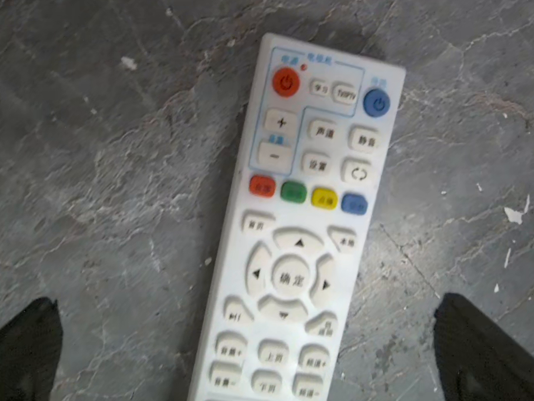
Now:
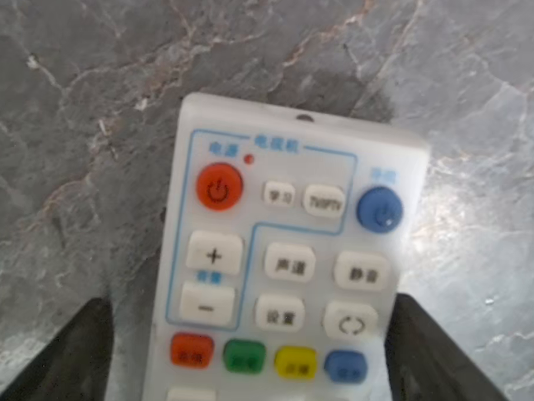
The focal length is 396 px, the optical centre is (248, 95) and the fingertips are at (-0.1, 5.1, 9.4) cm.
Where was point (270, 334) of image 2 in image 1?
[310, 177]
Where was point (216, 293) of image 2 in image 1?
[280, 147]
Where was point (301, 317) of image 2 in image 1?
[329, 166]
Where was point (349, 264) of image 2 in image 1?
[358, 134]
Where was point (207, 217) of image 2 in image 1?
[278, 100]
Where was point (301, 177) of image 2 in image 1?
[333, 79]
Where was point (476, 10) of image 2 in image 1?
out of view
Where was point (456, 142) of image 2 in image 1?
[421, 79]
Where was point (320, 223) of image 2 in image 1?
[342, 108]
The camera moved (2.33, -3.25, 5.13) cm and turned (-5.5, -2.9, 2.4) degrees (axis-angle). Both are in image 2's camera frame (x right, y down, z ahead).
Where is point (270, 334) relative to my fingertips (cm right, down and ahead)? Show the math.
In image 1: (310, 177)
Lens distortion: small
Corrected for the turn = (310, 177) rotated by (5.5, 2.9, -2.4) degrees = (332, 136)
Parallax in y = 136 - 334 = -198 px
Pixels from centre = 136 - 95 = 41 px
Depth = (focal length * move down - pixels from centre * move ahead) / parallax = (396 * (-3.25) - 41 * 5.13) / (-198) = (-1287 - 210.33) / (-198) = -1497.33 / (-198) = 7.6 cm
Right of the camera ~ 0.4 cm
Down from the camera ~ 4.3 cm
From the fingertips = (right, down, depth) - fingertips = (0.4, 4.3, 7.6) - (-0.1, 5.1, 9.4) = (0.5, -0.8, -1.8) cm
Between the fingers? maybe
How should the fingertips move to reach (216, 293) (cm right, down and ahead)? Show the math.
In image 1: (280, 147)
Lens distortion: small
Corrected for the turn = (280, 147) rotated by (5.5, 2.9, -2.4) degrees = (301, 107)
Parallax in y = 107 - 293 = -186 px
Pixels from centre = 107 - 95 = 12 px
Depth = (focal length * move down - pixels from centre * move ahead) / parallax = (396 * (-3.25) - 12 * 5.13) / (-186) = (-1287 - 61.56) / (-186) = -1348.56 / (-186) = 7.3 cm
Right of the camera ~ -0.6 cm
Down from the camera ~ 3.4 cm
From the fingertips = (right, down, depth) - fingertips = (-0.6, 3.4, 7.3) - (-0.1, 5.1, 9.4) = (-0.5, -1.7, -2.1) cm
Between the fingers? no
